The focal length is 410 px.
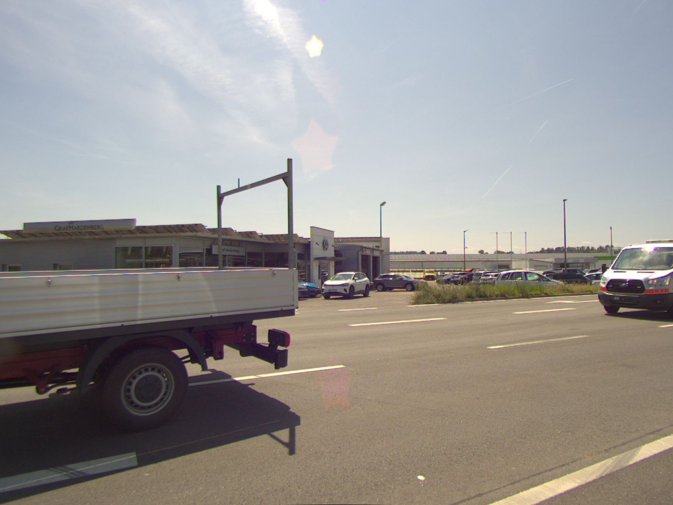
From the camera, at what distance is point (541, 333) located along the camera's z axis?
8.72 m

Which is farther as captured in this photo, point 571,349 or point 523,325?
point 523,325

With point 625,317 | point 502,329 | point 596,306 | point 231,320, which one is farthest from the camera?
point 596,306

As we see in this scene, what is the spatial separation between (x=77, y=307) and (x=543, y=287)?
20202 millimetres

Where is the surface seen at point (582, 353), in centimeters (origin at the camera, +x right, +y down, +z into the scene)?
(396, 157, 662)

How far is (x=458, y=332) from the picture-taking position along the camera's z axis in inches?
346

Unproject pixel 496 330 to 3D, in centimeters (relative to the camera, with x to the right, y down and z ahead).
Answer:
(355, 166, 914)

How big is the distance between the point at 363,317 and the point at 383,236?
60.7m

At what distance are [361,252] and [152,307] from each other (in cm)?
4966

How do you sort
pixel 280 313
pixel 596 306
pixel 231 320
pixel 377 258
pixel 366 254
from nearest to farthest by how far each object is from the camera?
pixel 231 320 → pixel 280 313 → pixel 596 306 → pixel 366 254 → pixel 377 258

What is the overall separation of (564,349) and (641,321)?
5.28 m

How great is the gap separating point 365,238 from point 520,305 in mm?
57052

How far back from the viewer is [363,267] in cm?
5291

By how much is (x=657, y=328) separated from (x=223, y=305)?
9.87 metres

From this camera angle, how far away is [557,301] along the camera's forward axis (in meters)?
15.8

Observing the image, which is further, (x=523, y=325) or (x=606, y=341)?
(x=523, y=325)

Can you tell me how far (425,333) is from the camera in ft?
28.2

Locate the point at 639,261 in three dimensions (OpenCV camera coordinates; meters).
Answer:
(10.14, 0.30, 13.72)

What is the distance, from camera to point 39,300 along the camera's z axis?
3.13 m

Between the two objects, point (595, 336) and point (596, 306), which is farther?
point (596, 306)

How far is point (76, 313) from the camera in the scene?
3245 millimetres

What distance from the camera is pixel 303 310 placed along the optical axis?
454cm

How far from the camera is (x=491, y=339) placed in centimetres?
796
